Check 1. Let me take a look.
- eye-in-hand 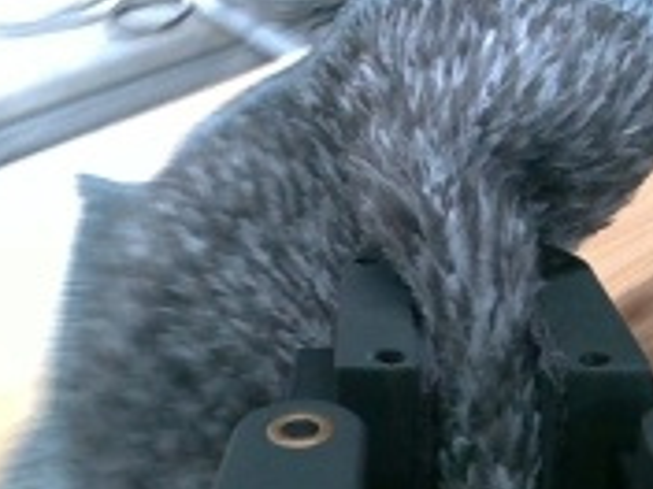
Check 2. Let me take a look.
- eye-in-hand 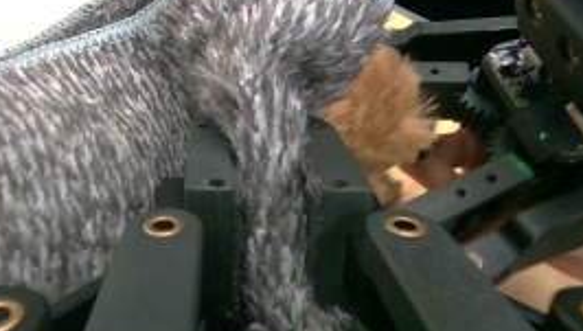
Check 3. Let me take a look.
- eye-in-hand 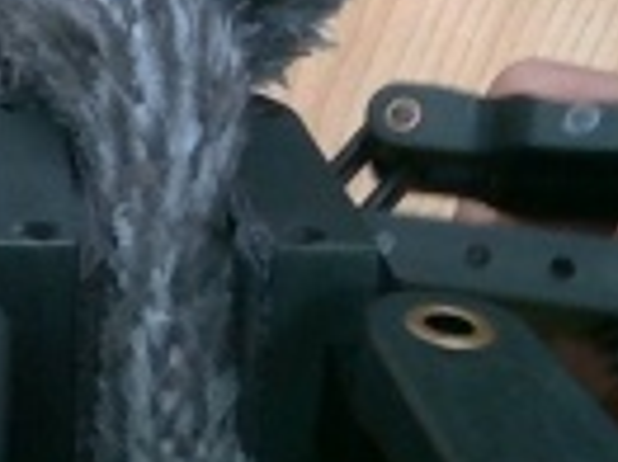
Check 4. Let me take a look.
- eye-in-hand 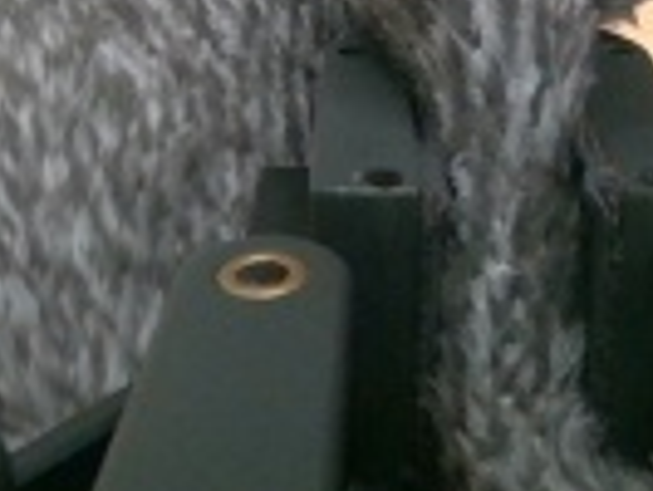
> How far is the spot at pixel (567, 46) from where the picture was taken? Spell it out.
Nine centimetres.
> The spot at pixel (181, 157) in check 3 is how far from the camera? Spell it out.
Nine centimetres.
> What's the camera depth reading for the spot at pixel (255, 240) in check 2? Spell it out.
Nine centimetres.
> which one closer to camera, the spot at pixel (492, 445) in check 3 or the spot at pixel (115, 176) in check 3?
The spot at pixel (492, 445) in check 3.
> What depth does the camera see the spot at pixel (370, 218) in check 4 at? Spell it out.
Eight centimetres.
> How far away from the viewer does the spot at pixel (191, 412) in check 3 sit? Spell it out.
Nine centimetres.
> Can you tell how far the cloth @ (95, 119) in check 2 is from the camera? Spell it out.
Eleven centimetres.
